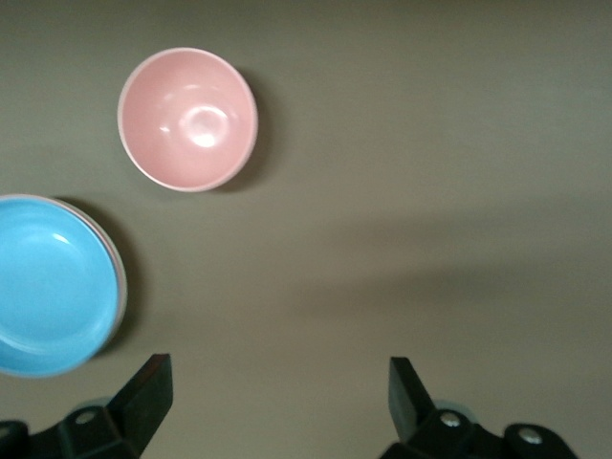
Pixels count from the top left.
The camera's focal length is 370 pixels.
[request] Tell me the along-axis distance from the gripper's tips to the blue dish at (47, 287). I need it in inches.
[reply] 10.5
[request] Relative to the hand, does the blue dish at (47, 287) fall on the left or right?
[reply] left
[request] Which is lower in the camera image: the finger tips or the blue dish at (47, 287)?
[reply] the finger tips
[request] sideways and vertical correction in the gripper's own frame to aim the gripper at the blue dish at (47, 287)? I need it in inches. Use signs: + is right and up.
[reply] [-11.5, -1.5]
